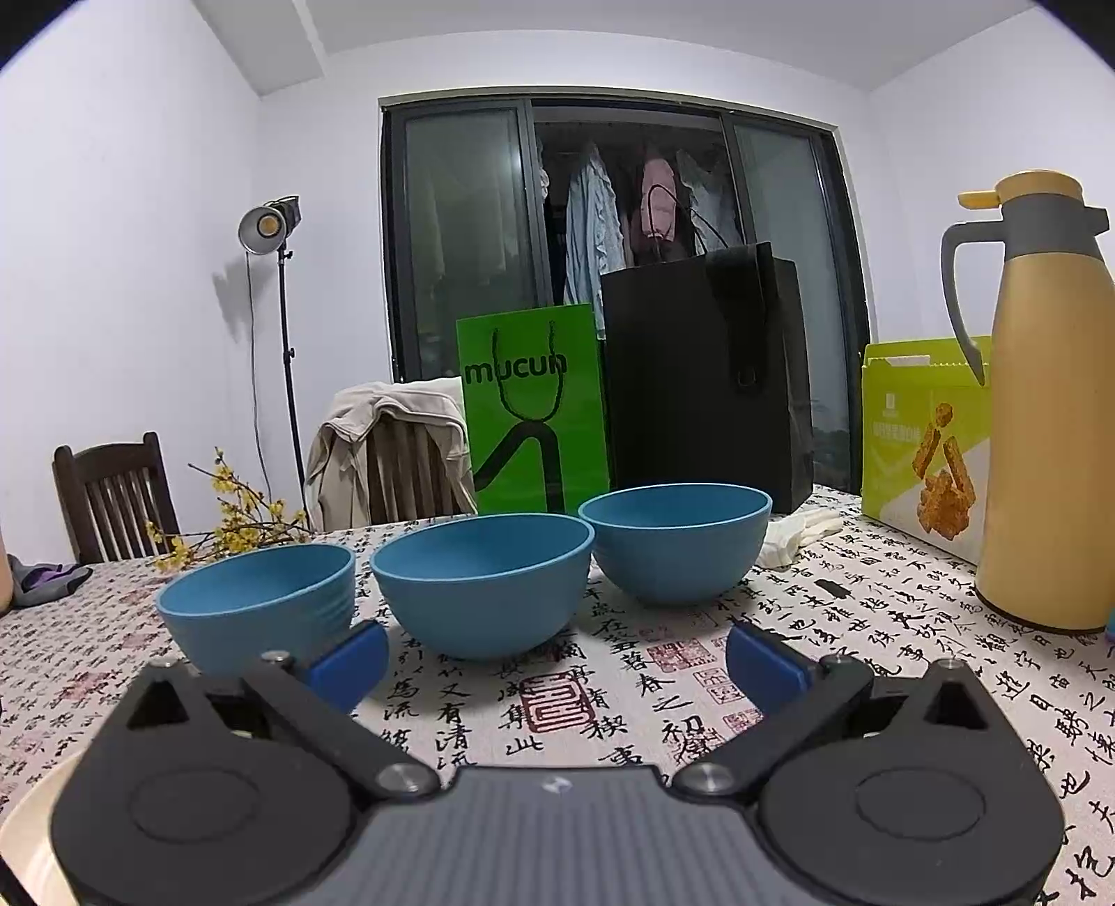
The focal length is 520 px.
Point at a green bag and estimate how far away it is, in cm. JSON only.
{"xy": [528, 366], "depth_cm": 62.5}
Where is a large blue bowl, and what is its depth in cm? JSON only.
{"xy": [481, 586], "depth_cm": 27.2}
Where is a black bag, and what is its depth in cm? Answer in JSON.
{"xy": [706, 366], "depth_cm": 61.8}
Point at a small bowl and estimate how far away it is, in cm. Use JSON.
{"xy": [292, 599], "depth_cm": 26.3}
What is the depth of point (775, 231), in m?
2.234
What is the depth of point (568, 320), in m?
0.612
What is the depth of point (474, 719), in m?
0.264
